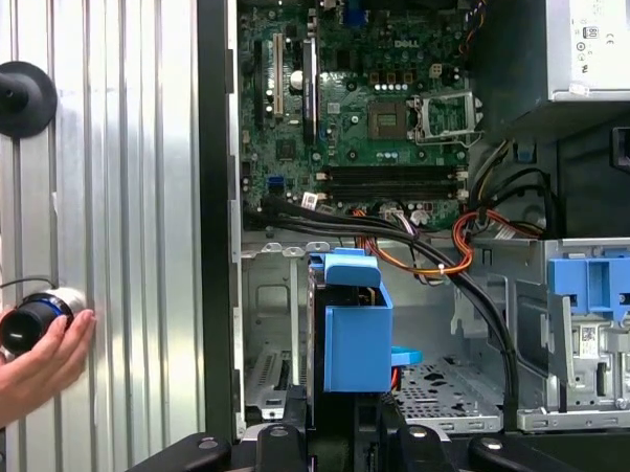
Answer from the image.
Q: Is the point at (x=516, y=84) in excess of 8 in from the lens?
[a] Yes
[b] No
A: a
Q: Is the disk at pixel (x=353, y=333) in excess of 6 in from the lens?
[a] No
[b] Yes
A: a
Q: Is the point at (x=606, y=405) in excess of 8 in from the lens?
[a] Yes
[b] No
A: a
Q: Is the point at (x=464, y=453) in excess of 3 in from the lens?
[a] No
[b] Yes
A: b
Q: Is the point at (x=615, y=66) in excess of 9 in from the lens?
[a] No
[b] Yes
A: b
Q: Is the point at (x=86, y=0) in excess of 7.7 in from the lens?
[a] Yes
[b] No
A: a
Q: Is the gap between the camera and the point at (x=69, y=185) smaller than 40 in?
[a] No
[b] Yes
A: b
Q: How much distance lies between the point at (x=606, y=405) and the disk at pixel (x=353, y=333), point to point?
[a] 8 in
[b] 12 in
A: b
